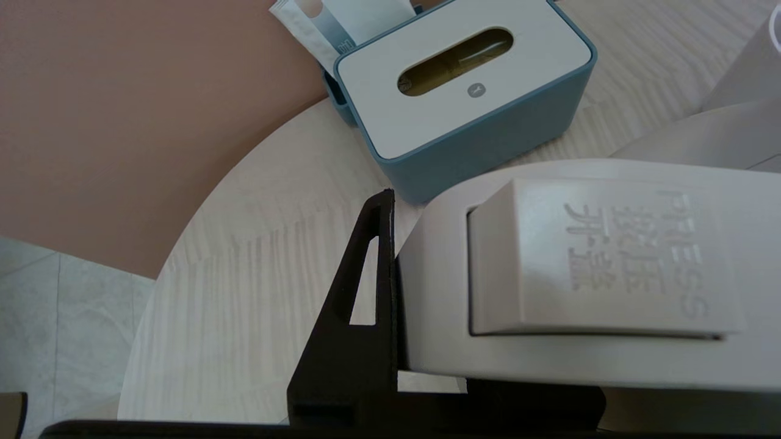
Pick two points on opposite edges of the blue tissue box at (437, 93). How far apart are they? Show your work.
True size ≈ 17.3 cm
Endpoints: (362, 132), (575, 25)
Size in pixels = √((575 − 362)² + (132 − 25)²) = 238 px
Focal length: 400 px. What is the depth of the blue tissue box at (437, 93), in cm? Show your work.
Distance = focal length × true size / size in pixels = 400 × 17.3 / 238 = 29.1 cm
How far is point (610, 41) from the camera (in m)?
0.387
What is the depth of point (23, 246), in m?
1.574
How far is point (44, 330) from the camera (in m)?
1.415
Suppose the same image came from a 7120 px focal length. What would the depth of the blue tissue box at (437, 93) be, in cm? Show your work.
Distance = focal length × true size / size in pixels = 7120 × 17.3 / 238 = 517.5 cm
